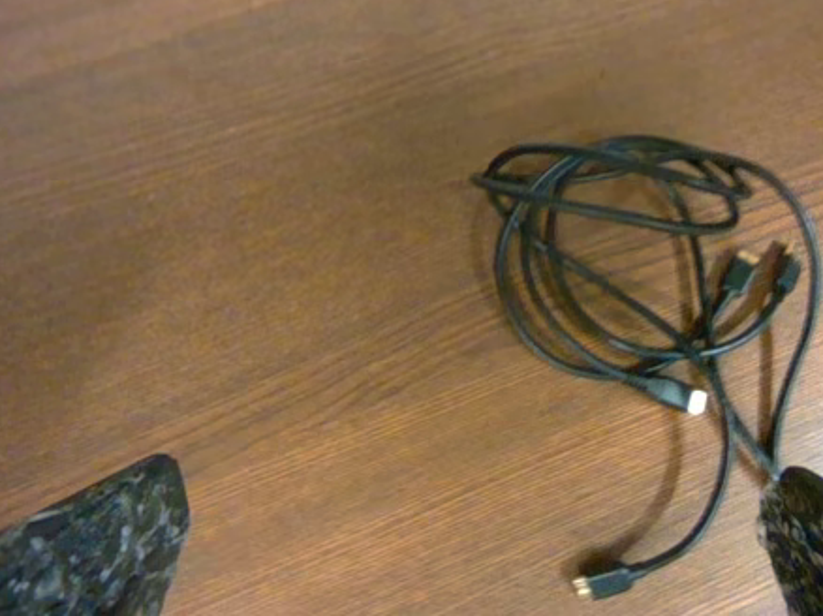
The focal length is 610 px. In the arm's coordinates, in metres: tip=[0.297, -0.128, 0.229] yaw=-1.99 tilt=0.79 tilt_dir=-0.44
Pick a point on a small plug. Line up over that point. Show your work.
Small plug: pixel (604, 585)
Spot straight below the gripper: (478, 492)
Offset right in the picture ~ 0.063 m
Offset up in the picture ~ -0.043 m
Picture right, in the arm's axes = (cos(yaw), sin(yaw)) = (cos(-1.99), sin(-1.99)) = (-0.407, -0.913)
Picture up, in the arm's axes = (-sin(yaw), cos(yaw)) = (0.913, -0.407)
Move = offset right * picture right + offset up * picture up = 0.063 * (-0.407, -0.913) + (-0.043) * (0.913, -0.407) = (-0.065, -0.040) m
Goal = tip + move = (0.297, -0.128) + (-0.065, -0.040) = (0.232, -0.168) m
Distance to move = sqrt((-0.065)**2 + (-0.040)**2) = 0.076 m
Lined up before the move (within 0.02 m)? 0.076 >= 0.02, so no
